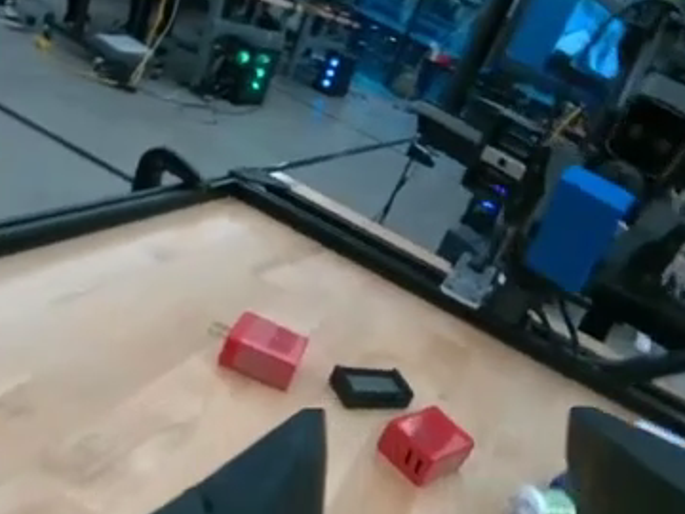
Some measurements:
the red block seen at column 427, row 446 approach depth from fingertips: 28cm
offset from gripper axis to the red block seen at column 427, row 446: 2cm right, then 17cm down
